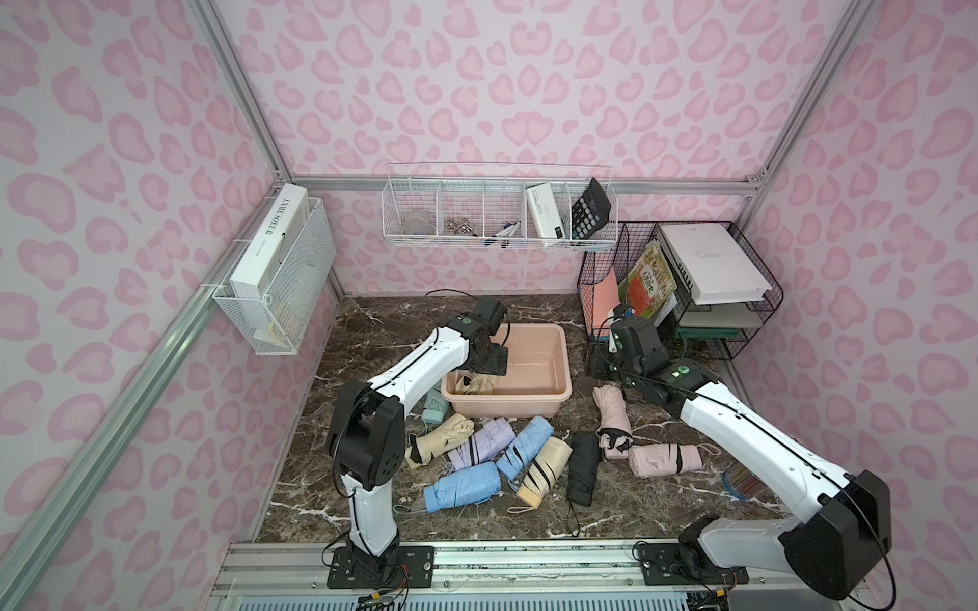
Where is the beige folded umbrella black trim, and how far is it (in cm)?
(458, 427), 87.1 cm
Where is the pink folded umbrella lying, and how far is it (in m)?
(647, 461), 0.841 m
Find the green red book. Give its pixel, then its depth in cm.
(651, 280), 103.6 cm
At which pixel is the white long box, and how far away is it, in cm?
(255, 272), 67.0 cm
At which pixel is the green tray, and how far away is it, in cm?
(685, 333), 99.7 cm
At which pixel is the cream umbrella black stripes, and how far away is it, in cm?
(554, 456), 85.5 cm
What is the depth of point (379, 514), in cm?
59.2
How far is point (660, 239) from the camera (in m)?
1.031
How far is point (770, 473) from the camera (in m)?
0.455
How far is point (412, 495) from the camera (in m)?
0.841
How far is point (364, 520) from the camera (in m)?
0.581
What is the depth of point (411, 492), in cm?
84.6
